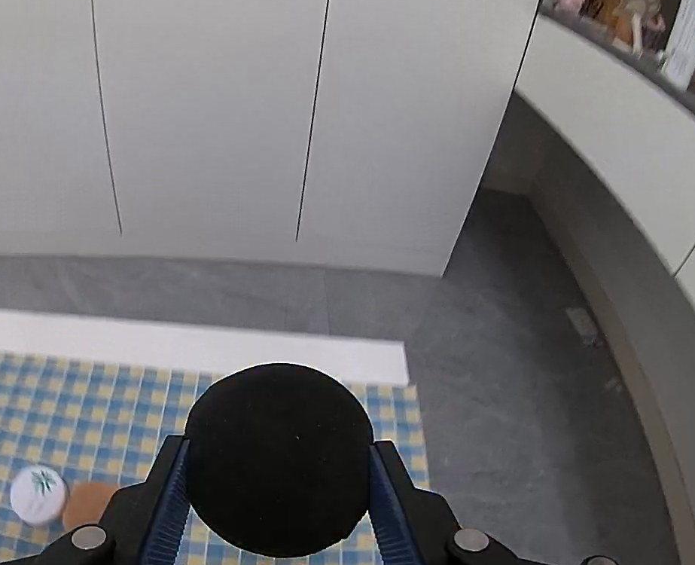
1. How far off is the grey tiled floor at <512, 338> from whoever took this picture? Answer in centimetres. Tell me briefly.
125.0 centimeters from the camera.
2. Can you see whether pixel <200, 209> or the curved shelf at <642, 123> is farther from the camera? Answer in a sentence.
The more distant is pixel <200, 209>.
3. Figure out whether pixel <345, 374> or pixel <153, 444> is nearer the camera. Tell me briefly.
pixel <153, 444>
